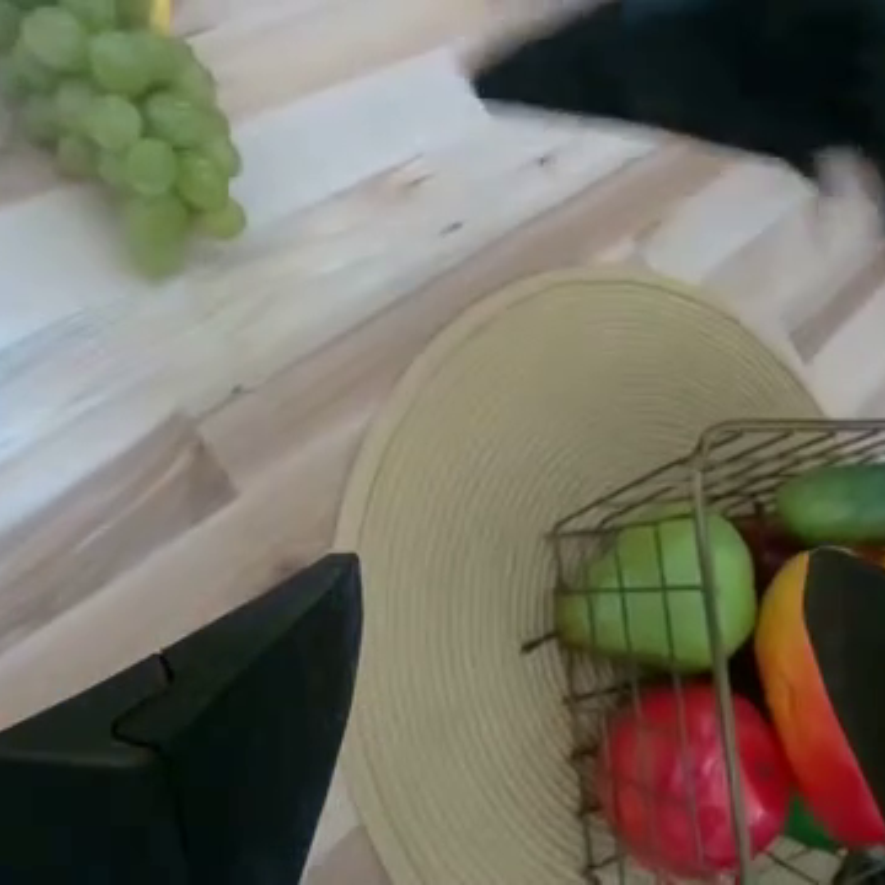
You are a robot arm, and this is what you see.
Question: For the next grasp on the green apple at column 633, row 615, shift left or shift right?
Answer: Right

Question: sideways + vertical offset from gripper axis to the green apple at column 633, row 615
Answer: Right by 42 mm, then down by 129 mm

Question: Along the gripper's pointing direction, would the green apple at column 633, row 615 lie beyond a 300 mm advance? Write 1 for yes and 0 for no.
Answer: 0

